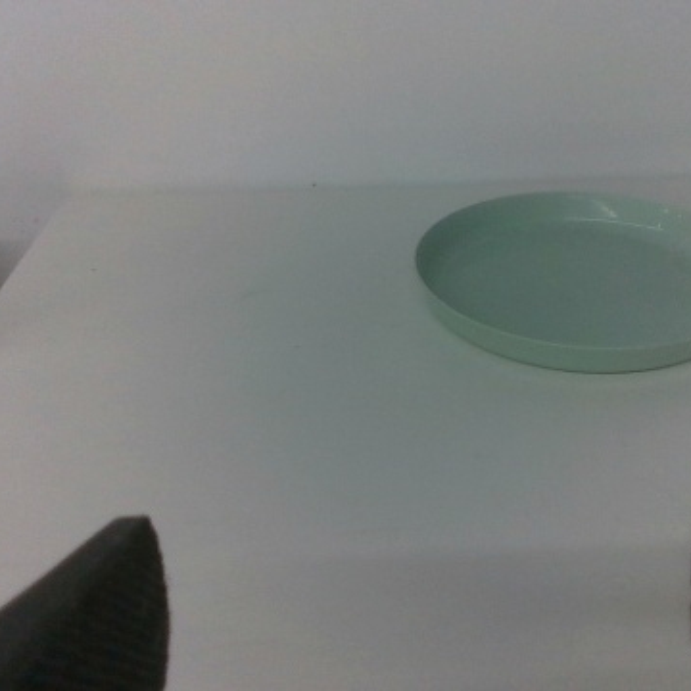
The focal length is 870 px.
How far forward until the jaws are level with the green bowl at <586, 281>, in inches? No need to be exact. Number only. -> 15
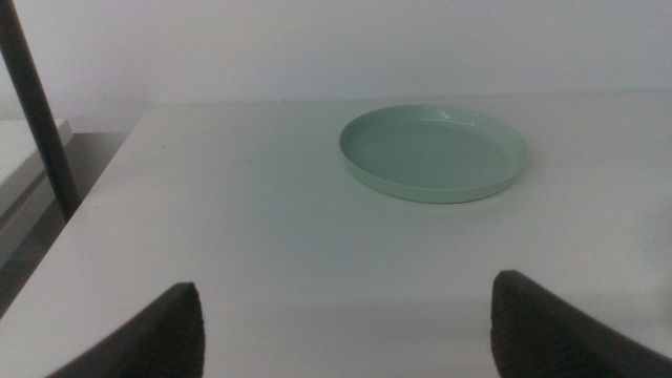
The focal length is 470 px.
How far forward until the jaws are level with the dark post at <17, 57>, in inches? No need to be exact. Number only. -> 11
